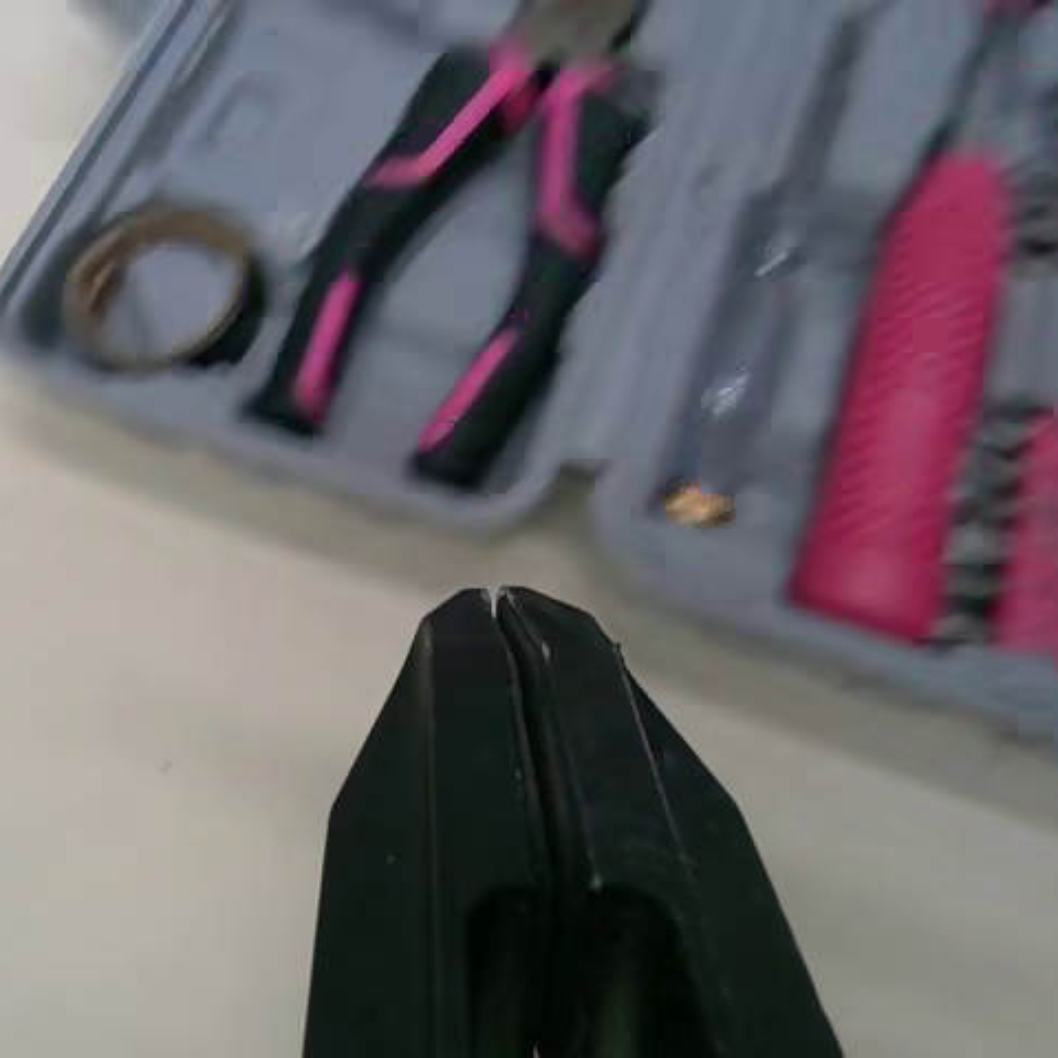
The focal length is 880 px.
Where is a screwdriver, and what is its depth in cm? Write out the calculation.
Position in the image: (871, 571)
Edge pixels: (869, 293), (995, 326)
Size in pixels = sqrt((995 - 869)**2 + (326 - 293)**2) = 130 px
True size ~ 2.4 cm
Distance = focal length * true size / size in pixels = 880 * 2.4 / 130 = 16.2 cm
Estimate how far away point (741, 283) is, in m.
0.18
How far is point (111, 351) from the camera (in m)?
0.18
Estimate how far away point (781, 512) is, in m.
0.16
